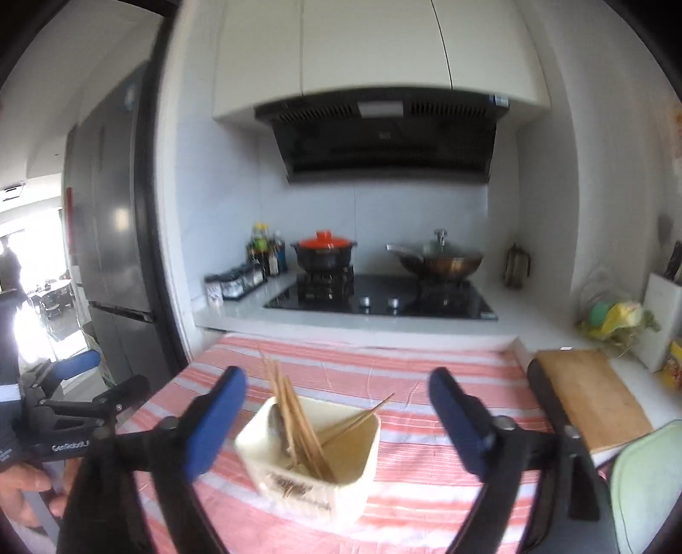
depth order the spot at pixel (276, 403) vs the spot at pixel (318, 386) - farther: The spot at pixel (318, 386)
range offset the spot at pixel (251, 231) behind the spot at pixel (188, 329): 40.9 centimetres
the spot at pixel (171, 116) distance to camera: 60.8 centimetres
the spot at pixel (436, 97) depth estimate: 66.4 centimetres
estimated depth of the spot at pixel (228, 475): 29.9 centimetres
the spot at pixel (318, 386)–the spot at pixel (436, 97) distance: 90.5 centimetres
